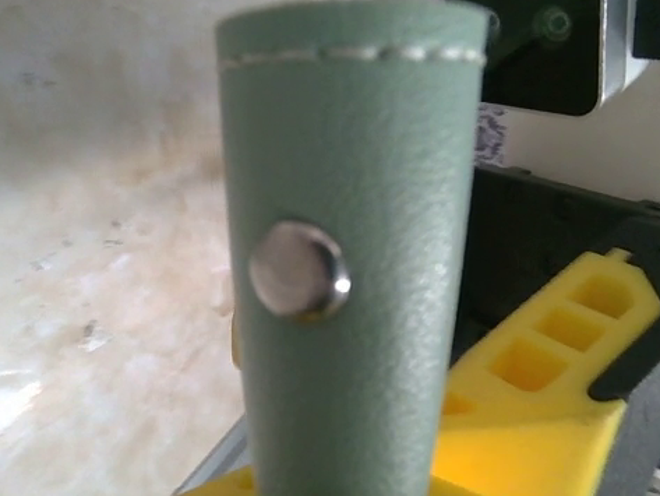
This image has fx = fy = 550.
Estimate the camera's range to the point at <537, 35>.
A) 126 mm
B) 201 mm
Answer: A) 126 mm
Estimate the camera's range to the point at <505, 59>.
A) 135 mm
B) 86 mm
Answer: A) 135 mm
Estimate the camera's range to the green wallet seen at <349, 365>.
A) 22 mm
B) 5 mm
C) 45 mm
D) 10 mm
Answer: C) 45 mm
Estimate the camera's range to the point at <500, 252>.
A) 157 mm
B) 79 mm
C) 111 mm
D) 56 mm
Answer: A) 157 mm
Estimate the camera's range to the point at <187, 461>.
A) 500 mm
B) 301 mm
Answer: B) 301 mm
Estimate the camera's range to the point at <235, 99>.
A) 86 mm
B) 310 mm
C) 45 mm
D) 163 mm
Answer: C) 45 mm
